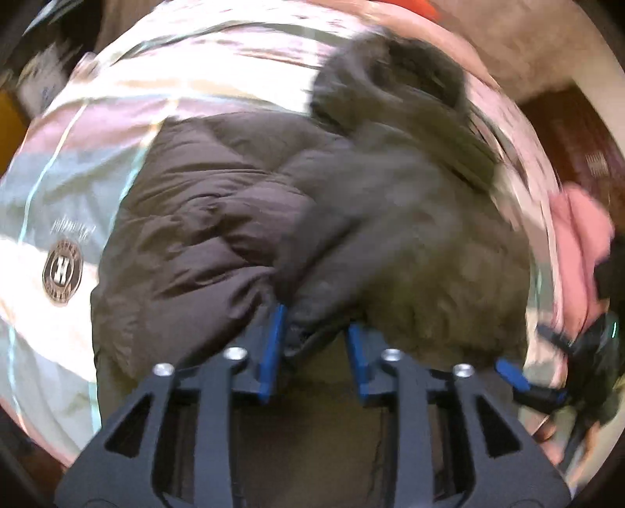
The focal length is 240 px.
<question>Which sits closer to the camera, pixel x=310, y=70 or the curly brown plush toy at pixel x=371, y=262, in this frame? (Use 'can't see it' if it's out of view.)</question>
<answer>can't see it</answer>
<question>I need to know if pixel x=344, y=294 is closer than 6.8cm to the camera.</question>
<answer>No</answer>
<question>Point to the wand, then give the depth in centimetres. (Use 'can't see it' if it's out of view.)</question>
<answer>can't see it</answer>
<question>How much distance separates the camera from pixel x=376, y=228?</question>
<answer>Roughly 11cm</answer>
